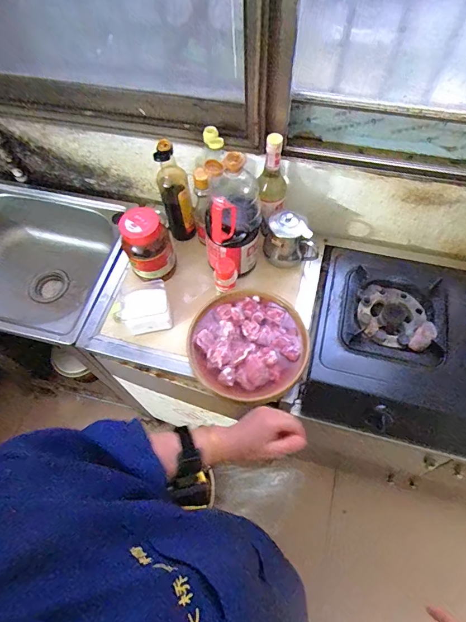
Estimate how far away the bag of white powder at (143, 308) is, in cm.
77.8
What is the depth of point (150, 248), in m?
0.753
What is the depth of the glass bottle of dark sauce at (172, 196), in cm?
81.0
